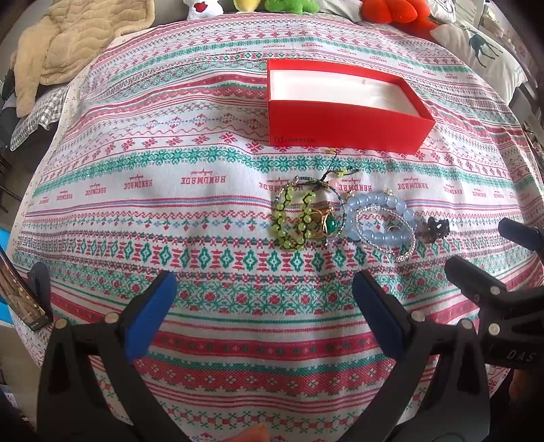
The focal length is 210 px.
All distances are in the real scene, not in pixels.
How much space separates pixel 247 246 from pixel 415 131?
20.2 centimetres

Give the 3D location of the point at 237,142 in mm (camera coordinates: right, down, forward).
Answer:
(-25, -71, 195)

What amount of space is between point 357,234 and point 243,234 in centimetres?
9.1

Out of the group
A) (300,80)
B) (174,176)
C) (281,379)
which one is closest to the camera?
(281,379)

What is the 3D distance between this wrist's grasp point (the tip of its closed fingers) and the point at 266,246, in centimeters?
2.8

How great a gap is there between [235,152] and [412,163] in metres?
0.19

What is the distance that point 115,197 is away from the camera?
0.584 ft

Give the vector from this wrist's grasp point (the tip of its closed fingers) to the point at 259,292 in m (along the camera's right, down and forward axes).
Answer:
(-0.002, 0.018, 0.006)

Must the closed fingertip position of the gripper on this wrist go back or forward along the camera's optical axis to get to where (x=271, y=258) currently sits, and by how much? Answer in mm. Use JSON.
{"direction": "forward", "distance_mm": 22}

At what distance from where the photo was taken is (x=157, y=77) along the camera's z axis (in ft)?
0.84

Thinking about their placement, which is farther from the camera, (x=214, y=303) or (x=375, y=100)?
(x=375, y=100)

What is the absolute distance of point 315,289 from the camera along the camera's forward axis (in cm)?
14.0

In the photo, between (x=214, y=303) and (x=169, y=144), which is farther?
(x=169, y=144)

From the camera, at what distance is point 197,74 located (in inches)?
9.60

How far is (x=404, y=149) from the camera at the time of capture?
0.618 ft

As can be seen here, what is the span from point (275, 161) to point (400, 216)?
13.0 cm

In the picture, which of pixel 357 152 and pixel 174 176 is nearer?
pixel 174 176

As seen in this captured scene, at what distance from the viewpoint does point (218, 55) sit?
0.26 m

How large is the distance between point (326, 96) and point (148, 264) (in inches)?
9.06

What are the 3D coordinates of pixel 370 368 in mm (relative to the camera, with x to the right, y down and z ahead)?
(76, 108, 103)

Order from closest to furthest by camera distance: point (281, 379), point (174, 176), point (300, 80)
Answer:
point (281, 379), point (174, 176), point (300, 80)

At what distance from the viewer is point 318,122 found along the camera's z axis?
0.17m

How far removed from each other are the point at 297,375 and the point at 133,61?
58.0 cm

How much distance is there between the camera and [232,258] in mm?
151

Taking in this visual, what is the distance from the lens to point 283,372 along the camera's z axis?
0.11m

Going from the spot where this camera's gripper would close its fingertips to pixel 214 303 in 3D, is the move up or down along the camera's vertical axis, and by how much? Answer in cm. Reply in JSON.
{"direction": "down", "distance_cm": 2.6}

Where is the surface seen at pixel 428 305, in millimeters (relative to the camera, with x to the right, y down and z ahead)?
(134, 74, 117)
